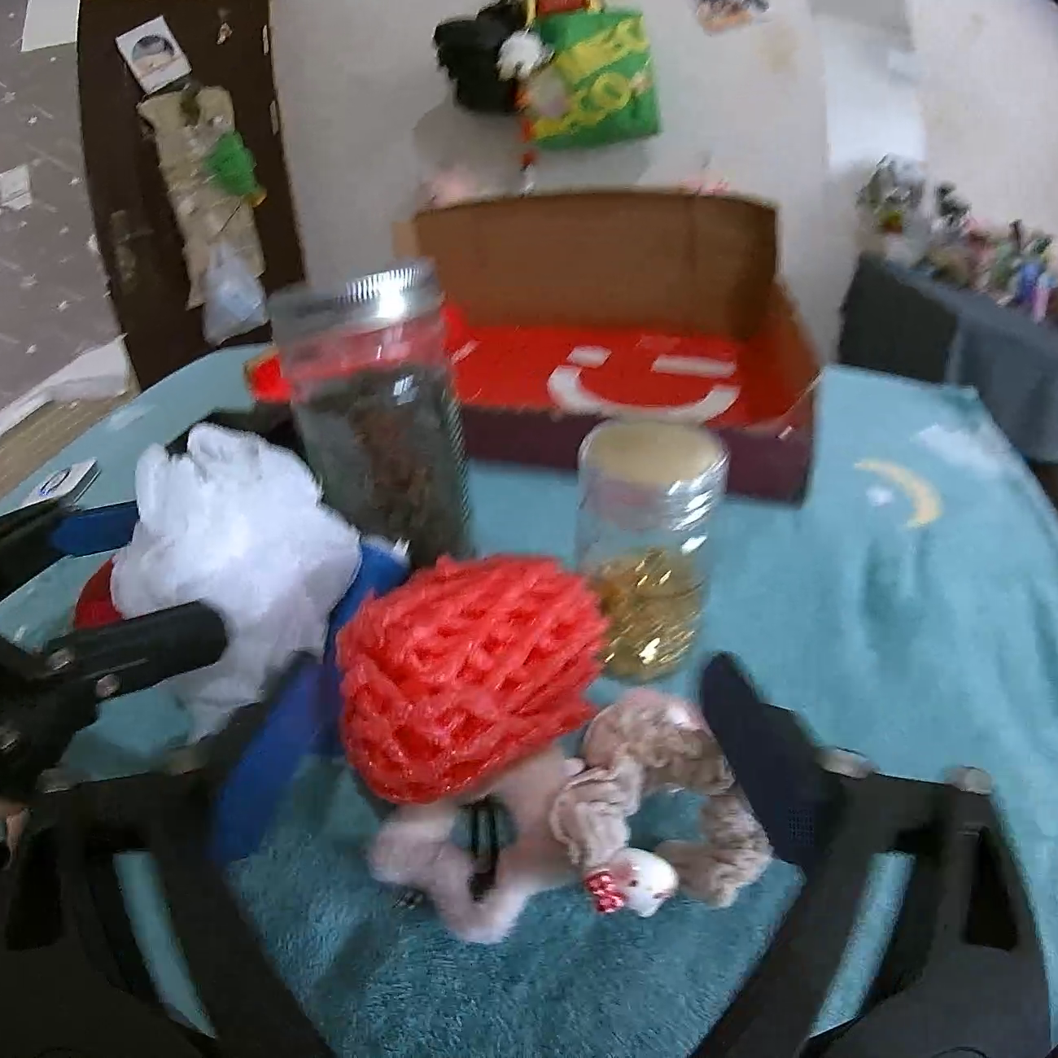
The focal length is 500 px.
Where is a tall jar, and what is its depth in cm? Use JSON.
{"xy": [652, 483], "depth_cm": 12.5}
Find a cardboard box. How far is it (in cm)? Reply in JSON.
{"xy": [634, 273], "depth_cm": 41.3}
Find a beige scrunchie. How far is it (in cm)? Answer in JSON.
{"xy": [647, 744], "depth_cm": 11.2}
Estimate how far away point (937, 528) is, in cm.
21.0
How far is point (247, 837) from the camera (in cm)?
6.0
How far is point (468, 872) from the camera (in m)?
0.107
